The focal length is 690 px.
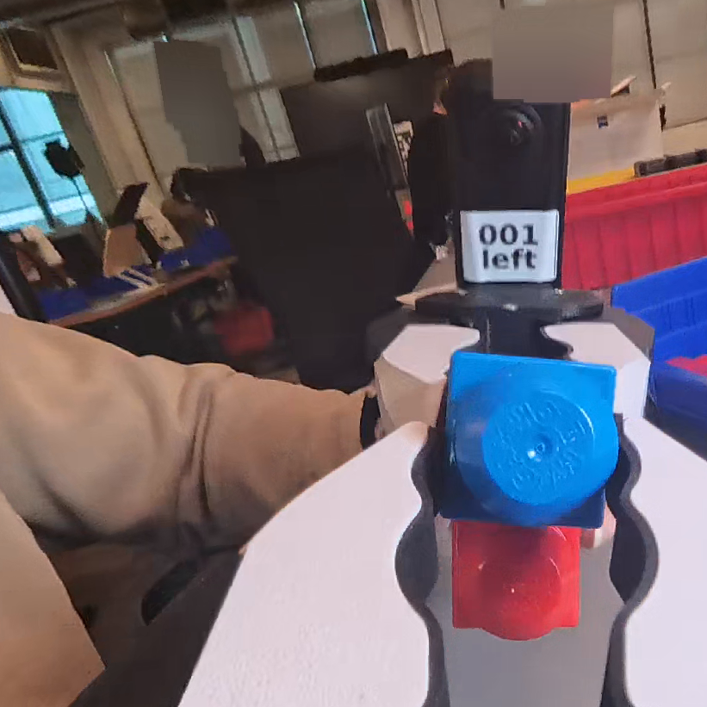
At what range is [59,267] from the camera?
4.124m

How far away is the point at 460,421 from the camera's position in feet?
0.381

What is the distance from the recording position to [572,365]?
11.3 centimetres

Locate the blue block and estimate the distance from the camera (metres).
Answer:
(528, 449), 0.106 metres

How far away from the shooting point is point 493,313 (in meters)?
0.252

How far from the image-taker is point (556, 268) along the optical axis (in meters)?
0.289

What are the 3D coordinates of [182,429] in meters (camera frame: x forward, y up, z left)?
(0.471, -0.053, 0.098)

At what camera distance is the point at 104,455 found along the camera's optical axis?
44.9 centimetres

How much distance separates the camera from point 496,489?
108 mm

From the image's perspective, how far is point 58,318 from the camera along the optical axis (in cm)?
362.1
